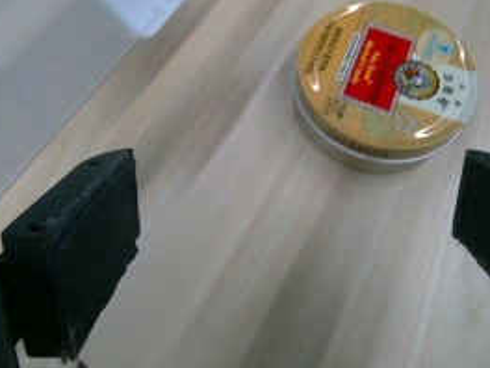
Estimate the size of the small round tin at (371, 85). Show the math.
True size ≈ 6.8 cm
Edge pixels: (296, 85), (476, 85)
Apparent size = 476 − 296 = 180 px
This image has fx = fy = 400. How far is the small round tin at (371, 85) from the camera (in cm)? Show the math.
Depth = focal length × true size / apparent size = 400 × 6.8 / 180 = 15.1 cm
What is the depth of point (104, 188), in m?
0.078
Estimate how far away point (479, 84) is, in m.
0.182
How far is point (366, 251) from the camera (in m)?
0.149
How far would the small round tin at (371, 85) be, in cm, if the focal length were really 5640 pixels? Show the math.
Depth = focal length × true size / apparent size = 5640 × 6.8 / 180 = 213.1 cm
